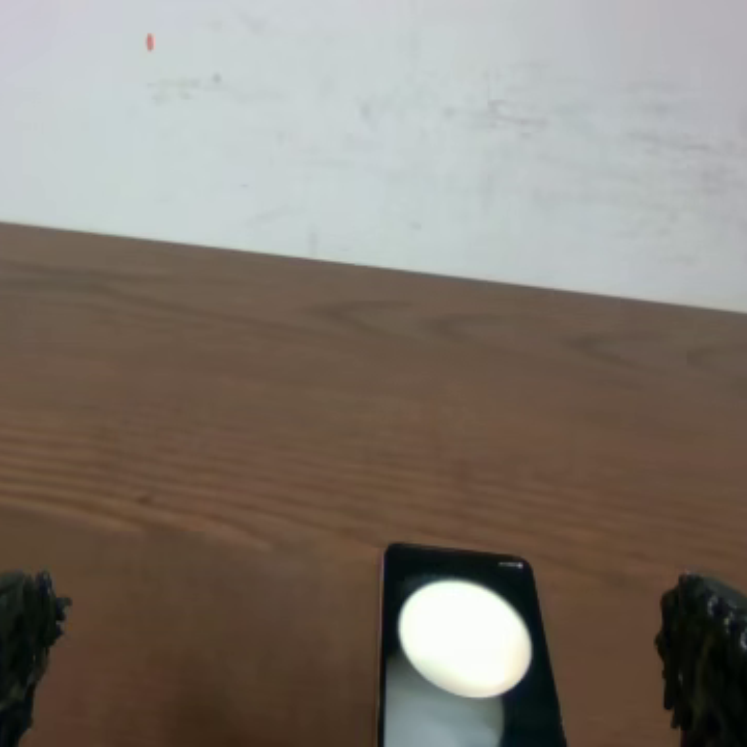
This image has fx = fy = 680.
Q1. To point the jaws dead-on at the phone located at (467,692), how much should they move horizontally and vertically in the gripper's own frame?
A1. Right 1.7 inches, then down 5.9 inches

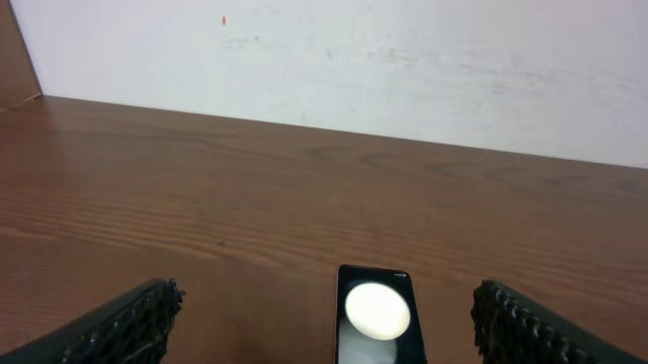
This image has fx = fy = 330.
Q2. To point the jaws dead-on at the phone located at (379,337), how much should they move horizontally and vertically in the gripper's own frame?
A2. Right 1.6 inches, then down 5.8 inches

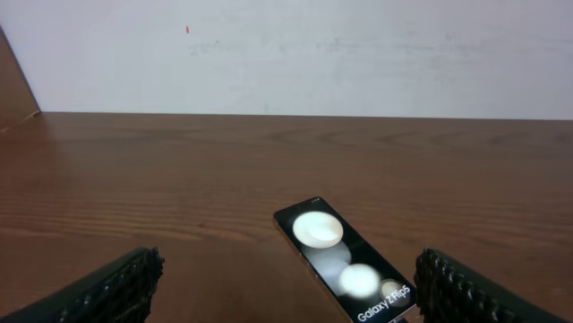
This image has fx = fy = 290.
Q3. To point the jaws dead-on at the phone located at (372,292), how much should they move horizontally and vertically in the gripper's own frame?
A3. Right 3.0 inches, then down 5.7 inches

